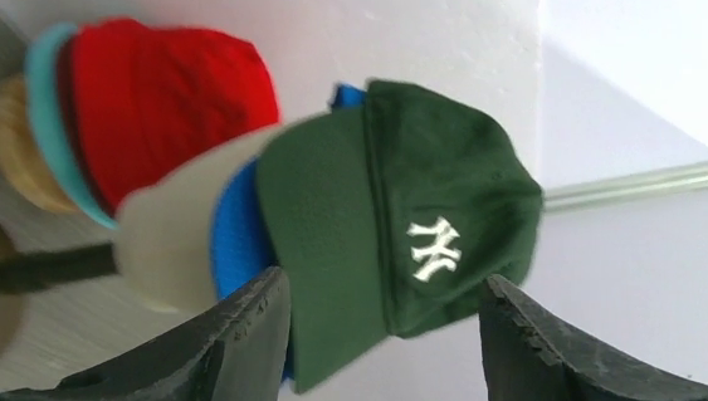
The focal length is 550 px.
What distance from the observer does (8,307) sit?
0.508 m

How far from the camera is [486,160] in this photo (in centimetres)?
32.8

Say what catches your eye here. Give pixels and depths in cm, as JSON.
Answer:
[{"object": "red bucket hat", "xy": [157, 94], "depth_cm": 50.9}]

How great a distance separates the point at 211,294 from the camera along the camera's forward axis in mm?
321

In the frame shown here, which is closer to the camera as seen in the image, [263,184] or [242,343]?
[242,343]

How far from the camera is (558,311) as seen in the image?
0.833 m

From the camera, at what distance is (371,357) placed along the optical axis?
868 mm

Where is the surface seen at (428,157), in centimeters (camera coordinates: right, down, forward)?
(4.4, -2.5, 31.6)

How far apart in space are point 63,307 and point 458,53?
0.549 meters

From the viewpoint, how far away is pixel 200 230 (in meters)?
0.312

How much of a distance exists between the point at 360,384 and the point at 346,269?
2.057 ft

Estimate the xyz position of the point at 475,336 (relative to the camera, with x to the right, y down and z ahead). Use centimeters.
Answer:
(19.5, 21.6, 84.4)

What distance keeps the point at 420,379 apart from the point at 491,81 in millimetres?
457

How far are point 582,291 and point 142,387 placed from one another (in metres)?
0.872

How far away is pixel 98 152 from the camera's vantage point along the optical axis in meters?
0.496

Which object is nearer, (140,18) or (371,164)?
(371,164)

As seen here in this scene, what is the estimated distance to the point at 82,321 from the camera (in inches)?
24.77

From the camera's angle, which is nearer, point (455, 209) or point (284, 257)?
point (284, 257)
